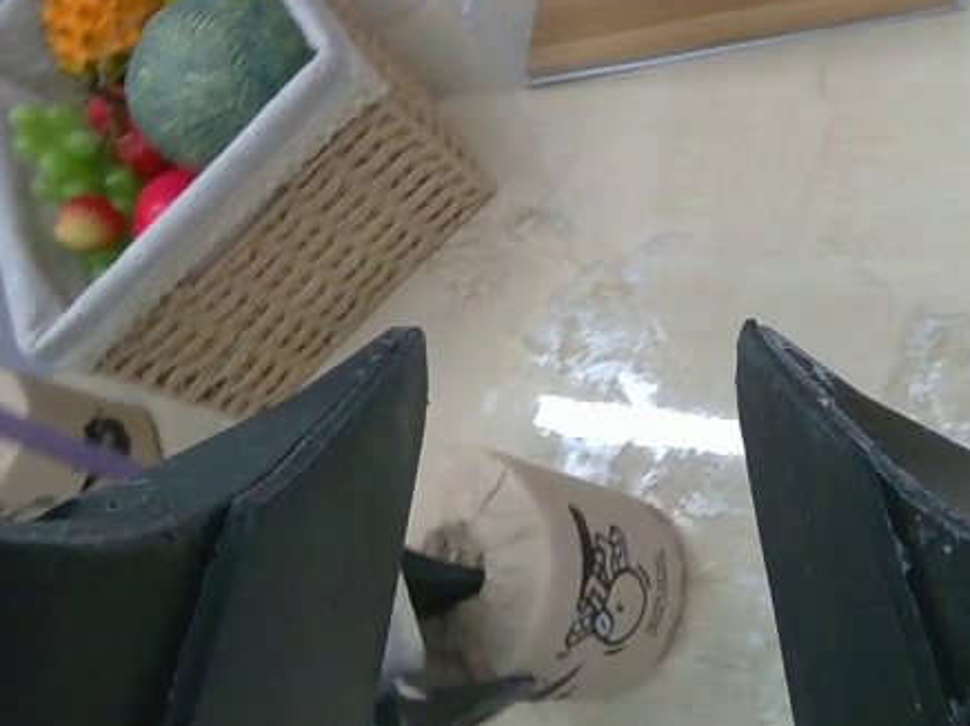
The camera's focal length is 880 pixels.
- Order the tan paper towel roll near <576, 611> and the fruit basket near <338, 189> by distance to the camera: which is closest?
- the tan paper towel roll
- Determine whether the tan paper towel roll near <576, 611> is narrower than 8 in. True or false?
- true
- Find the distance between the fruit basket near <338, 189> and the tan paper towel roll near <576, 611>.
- approx. 29 cm
